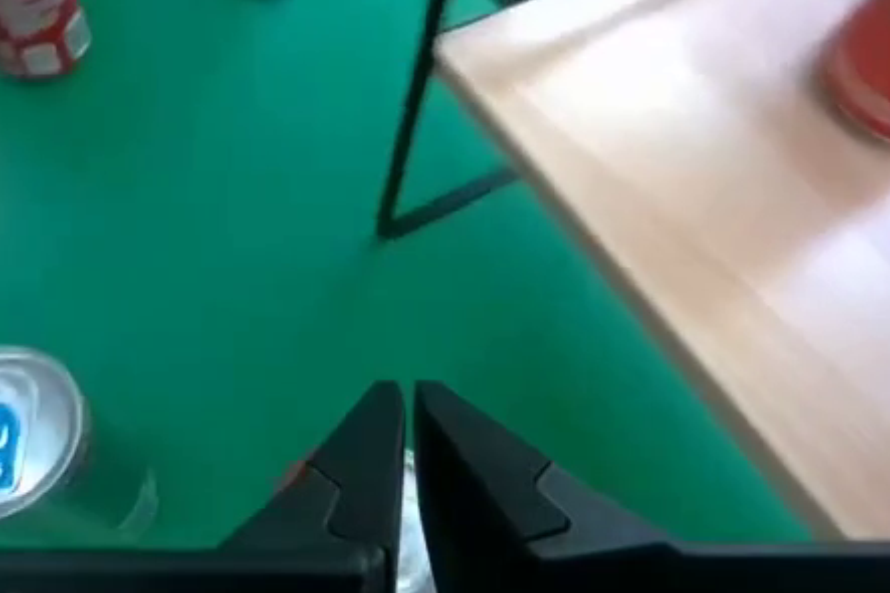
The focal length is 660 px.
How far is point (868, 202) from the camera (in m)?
0.240
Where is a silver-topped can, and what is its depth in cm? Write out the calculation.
Pixel: (3, 459)
Edge pixels: (18, 521), (42, 354)
Apparent size = sqrt((42 - 18)^2 + (521 - 354)^2) = 169 px
True size ≈ 4.9 cm
Depth = focal length * true size / apparent size = 660 * 4.9 / 169 = 19.1 cm
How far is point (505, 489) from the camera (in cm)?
6.9
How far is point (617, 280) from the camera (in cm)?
22.3
